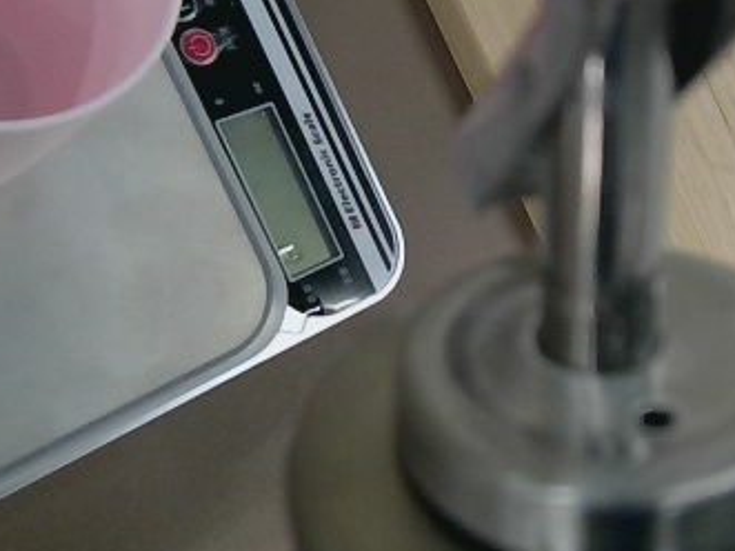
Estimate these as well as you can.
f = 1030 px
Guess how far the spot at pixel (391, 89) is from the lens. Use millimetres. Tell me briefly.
Roughly 375 millimeters.

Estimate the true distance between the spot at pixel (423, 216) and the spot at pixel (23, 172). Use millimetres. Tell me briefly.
Close to 147 millimeters.

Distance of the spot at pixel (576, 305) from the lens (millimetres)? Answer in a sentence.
The camera is 114 millimeters from the spot at pixel (576, 305).

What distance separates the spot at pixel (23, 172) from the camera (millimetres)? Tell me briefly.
About 271 millimeters from the camera.

